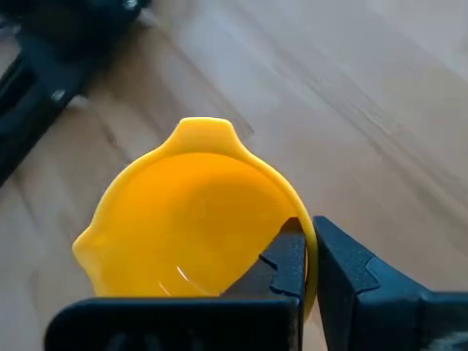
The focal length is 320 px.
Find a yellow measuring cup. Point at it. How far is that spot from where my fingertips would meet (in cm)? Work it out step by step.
Where the fingertips would meet: pixel (310, 230), depth ≈ 10.9 cm
Yellow measuring cup: pixel (196, 208), depth ≈ 13.0 cm
Ahead = object depth − fingertip depth = 13.0 − 10.9 = 2.1 cm
Right of the fingertips ≈ -4.5 cm
Down from the fingertips ≈ -0.5 cm
Total distance = √(ahead² + right² + down²) = √(2.1² + (-4.5)² + (-0.5)²) = 5.0 cm
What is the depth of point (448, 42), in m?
0.203
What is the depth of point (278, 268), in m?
0.068
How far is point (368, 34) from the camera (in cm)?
22.2
